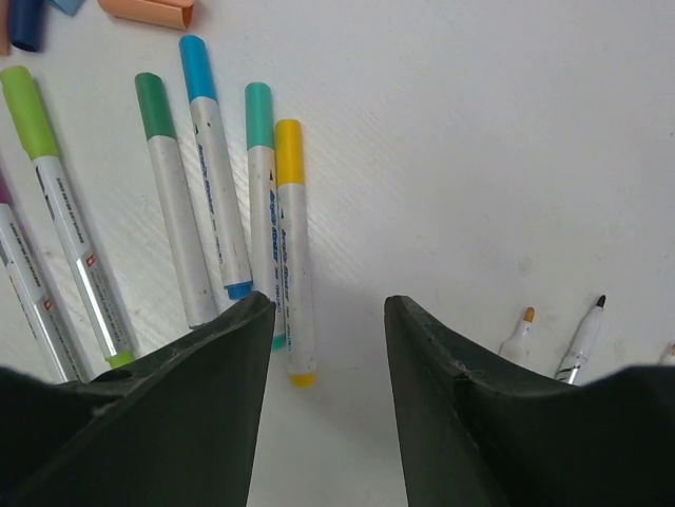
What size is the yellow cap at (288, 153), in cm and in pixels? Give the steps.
Actual size: about 2.9 cm
Edge pixels: (287, 119), (290, 181)
Size in pixels = sqrt((290 - 287)^2 + (181 - 119)^2) = 62 px
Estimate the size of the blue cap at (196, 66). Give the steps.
Actual size: about 3.0 cm
Edge pixels: (190, 35), (202, 96)
Size in pixels = sqrt((202 - 190)^2 + (96 - 35)^2) = 62 px
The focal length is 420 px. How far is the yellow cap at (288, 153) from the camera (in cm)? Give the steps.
Depth = focal length * actual size / size in pixels = 420 * 2.9 / 62 = 19.6 cm
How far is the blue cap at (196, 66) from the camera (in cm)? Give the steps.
Depth = focal length * actual size / size in pixels = 420 * 3.0 / 62 = 20.3 cm
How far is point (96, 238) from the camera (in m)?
0.188
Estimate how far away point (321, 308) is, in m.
0.196
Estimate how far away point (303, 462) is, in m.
0.192
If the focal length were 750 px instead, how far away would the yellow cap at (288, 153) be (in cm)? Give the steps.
Depth = focal length * actual size / size in pixels = 750 * 2.9 / 62 = 35.1 cm
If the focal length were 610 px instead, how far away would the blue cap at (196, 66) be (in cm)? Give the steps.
Depth = focal length * actual size / size in pixels = 610 * 3.0 / 62 = 29.5 cm
